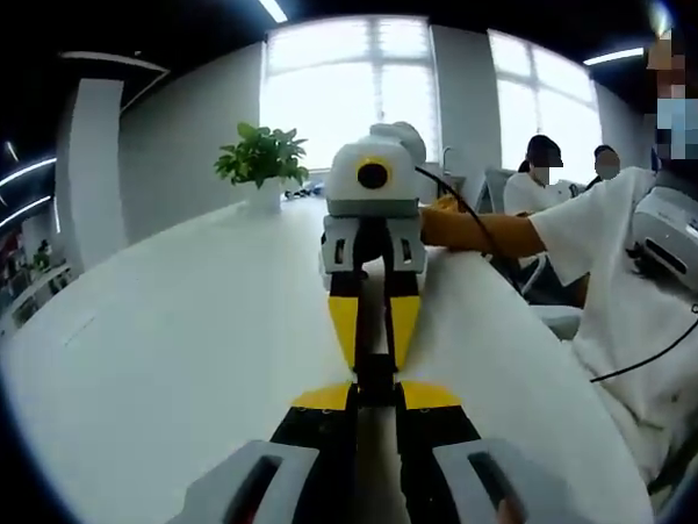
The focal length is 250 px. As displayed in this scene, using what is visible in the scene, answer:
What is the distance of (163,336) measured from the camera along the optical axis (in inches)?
7.35

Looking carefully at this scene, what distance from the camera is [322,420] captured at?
0.247ft

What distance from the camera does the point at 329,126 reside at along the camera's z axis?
2.118 metres

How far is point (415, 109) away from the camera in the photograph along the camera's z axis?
2007 millimetres

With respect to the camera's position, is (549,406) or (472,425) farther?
(549,406)

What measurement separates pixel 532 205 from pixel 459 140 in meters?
1.462

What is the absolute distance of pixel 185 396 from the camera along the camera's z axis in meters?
0.123

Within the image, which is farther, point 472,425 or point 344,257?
point 344,257

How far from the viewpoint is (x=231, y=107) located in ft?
6.596

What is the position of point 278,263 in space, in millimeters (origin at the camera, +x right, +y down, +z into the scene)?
(-102, 1, 346)

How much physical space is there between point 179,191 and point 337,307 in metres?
3.147

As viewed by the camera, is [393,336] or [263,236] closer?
[393,336]

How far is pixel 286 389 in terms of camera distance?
137 mm

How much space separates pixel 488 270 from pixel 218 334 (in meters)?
0.302

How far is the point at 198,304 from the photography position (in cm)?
24.4

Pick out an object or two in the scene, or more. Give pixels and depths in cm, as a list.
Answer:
- white table (184, 337): 18.7 cm
- potted plant (263, 158): 79.3 cm
- small black plastic buckle (376, 372): 13.8 cm

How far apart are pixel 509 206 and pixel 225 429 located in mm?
1270

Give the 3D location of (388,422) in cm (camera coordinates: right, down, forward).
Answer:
(2.0, 8.6, 11.1)
